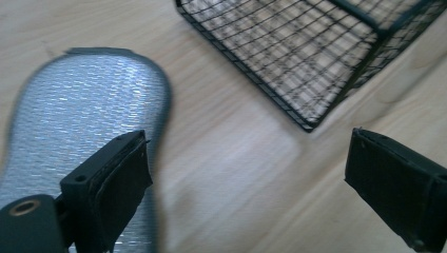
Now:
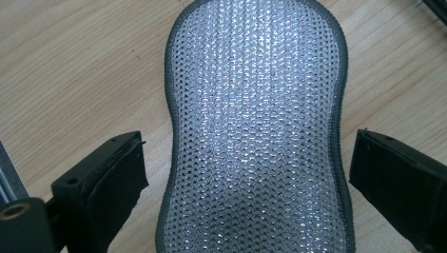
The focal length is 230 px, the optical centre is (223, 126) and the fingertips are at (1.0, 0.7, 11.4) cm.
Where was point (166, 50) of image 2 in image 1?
[17, 93]
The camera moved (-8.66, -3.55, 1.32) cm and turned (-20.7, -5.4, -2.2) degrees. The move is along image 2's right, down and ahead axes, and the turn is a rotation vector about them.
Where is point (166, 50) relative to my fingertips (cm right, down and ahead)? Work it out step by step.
In image 1: (17, 93)
Lens distortion: small
Without the rotation = (17, 93) rotated by (20.7, 5.4, 2.2) degrees = (33, -2)
Parallax in x = 33 − 166 = -133 px
Pixels from centre = 33 − 223 = -190 px
Depth = (focal length × move right − pixels from centre × move ahead) ÷ parallax = (230 × (-8.66) − (-190) × 1.32) ÷ (-133) = (-1991.8 − (-250.8)) ÷ (-133) = -1741 ÷ (-133) = 13.1 cm
Right of the camera = (x − centre x) × depth ÷ focal length = (166 − 223) × 13.1 ÷ 230 = -3.2 cm
Down from the camera = (y − centre y) × depth ÷ focal length = (50 − 126) × 13.1 ÷ 230 = -4.3 cm
From the fingertips = (right, down, depth) − fingertips = (-3.2, -4.3, 13.1) − (1.0, 0.7, 11.4) = (-4.2, -5.0, 1.7) cm
Would the fingertips close on that exact spot? no
